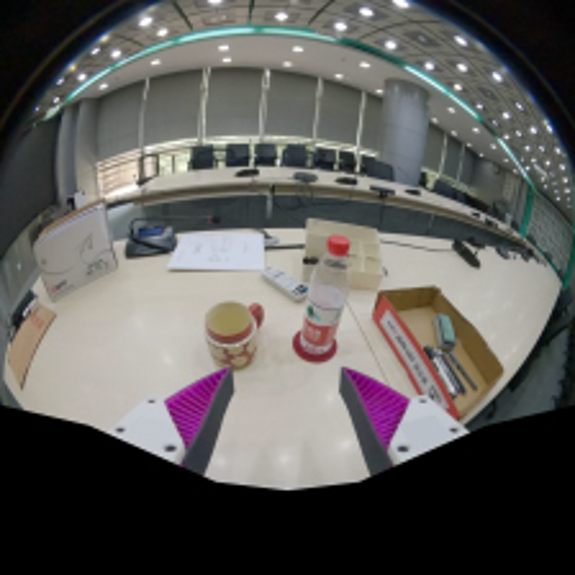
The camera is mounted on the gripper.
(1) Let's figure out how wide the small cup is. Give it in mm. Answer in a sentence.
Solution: I'd estimate 79 millimeters.
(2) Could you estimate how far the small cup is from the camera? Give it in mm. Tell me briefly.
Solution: Around 338 millimeters.
